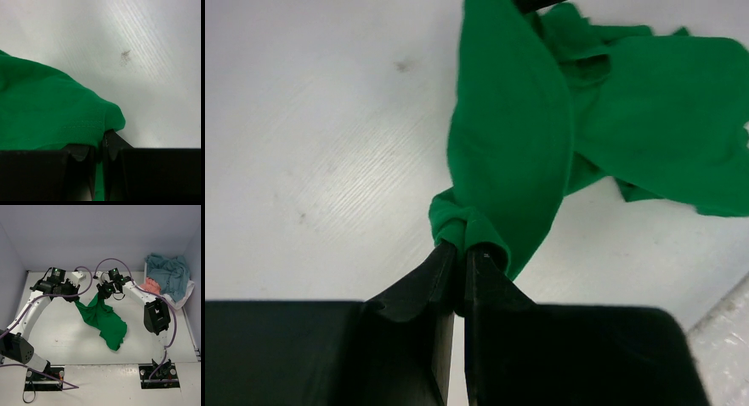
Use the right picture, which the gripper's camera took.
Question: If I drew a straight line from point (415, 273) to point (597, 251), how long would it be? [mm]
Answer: Around 315 millimeters

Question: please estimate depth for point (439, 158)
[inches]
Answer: Around 14.0 inches

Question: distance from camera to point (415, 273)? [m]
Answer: Around 0.100 meters

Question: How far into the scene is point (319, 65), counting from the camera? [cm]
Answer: Around 34.0 centimeters

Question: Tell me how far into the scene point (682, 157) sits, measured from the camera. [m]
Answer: Around 0.292 meters

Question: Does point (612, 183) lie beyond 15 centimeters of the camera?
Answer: Yes

